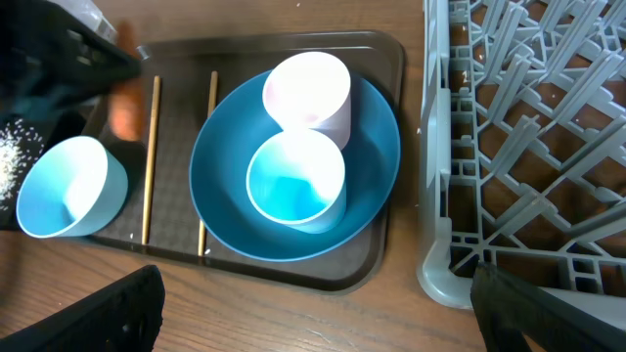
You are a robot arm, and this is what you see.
Find the true width of the light blue cup at column 74, row 186. Use metres.

0.115 meters

Which sits in front relative to the camera, the grey lattice plastic rack or the light blue cup at column 74, row 186?

the grey lattice plastic rack

What's the camera depth reading for the round blue plate? Use metres.

0.346 meters

